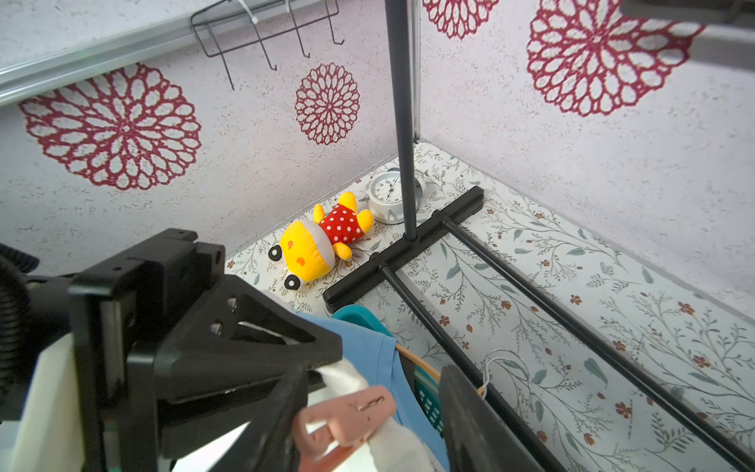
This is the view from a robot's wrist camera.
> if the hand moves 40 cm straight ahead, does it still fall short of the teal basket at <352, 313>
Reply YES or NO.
NO
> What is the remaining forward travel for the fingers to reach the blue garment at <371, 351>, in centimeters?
Looks like 14.9 cm.
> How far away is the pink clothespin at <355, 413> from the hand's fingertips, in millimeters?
About 26 mm.
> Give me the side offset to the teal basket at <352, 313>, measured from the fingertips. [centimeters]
3.2 cm left, roughly.
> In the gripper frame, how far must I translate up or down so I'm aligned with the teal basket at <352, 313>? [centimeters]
Move 16.5 cm down.
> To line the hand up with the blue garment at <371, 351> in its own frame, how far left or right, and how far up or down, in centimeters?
Shift 0.6 cm left and 16.0 cm down.
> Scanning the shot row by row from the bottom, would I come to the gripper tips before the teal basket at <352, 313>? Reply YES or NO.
YES.
